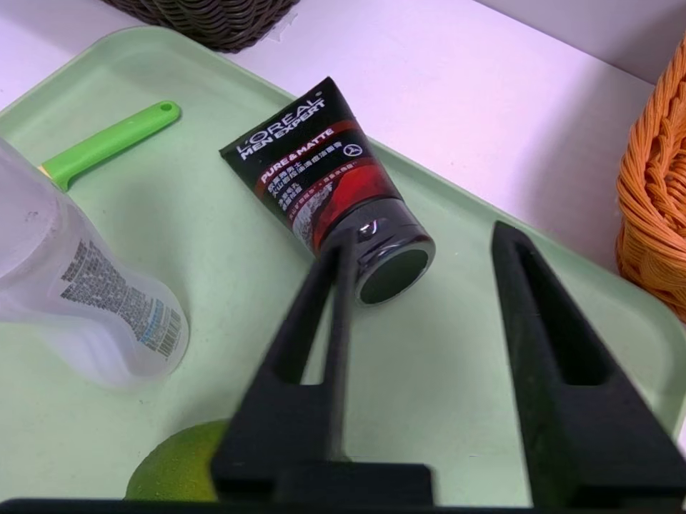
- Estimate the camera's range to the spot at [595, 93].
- 299 mm
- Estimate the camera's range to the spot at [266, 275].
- 240 mm
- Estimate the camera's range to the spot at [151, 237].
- 250 mm
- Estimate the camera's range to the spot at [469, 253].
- 244 mm
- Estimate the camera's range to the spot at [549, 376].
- 73 mm
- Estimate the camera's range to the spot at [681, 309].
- 219 mm
